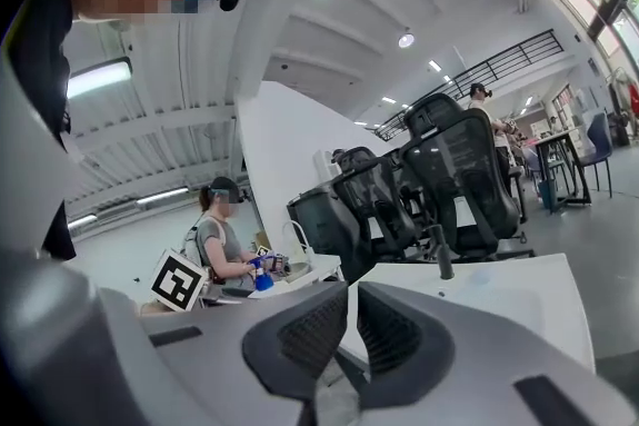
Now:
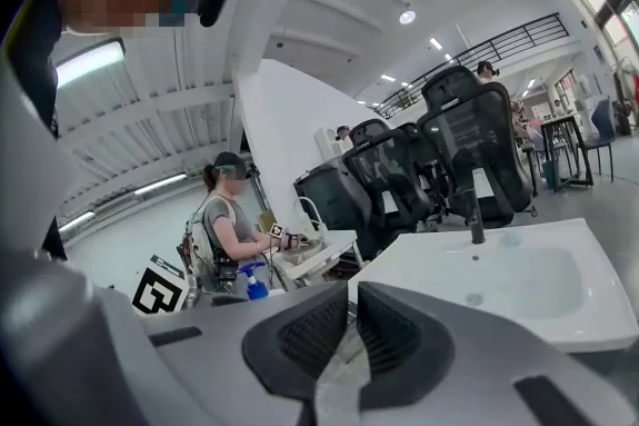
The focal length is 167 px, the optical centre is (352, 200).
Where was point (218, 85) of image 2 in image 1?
[220, 106]
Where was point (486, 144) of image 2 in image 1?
[469, 171]
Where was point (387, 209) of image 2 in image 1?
[373, 235]
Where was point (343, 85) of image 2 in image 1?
[344, 107]
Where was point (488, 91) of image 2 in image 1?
[467, 118]
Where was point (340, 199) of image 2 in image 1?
[329, 223]
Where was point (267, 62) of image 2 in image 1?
[268, 85]
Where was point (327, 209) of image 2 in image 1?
[317, 232]
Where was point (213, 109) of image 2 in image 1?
[216, 128]
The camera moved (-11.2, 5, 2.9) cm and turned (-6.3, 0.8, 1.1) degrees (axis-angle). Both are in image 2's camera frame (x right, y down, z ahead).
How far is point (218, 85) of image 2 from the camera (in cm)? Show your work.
Match in image 1: (220, 106)
Lens distortion: too large to triangulate
Depth by eye: about 152.3 cm
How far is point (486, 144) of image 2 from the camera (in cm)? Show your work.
Match in image 1: (469, 171)
Lens distortion: too large to triangulate
Depth by eye: about 69.0 cm
